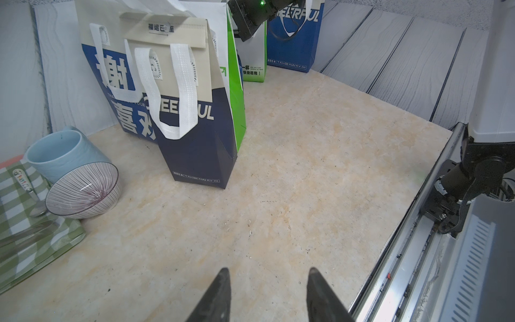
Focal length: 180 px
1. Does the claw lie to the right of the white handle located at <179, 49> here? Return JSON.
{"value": true}
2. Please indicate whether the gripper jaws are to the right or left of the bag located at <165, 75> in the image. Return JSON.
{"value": "right"}
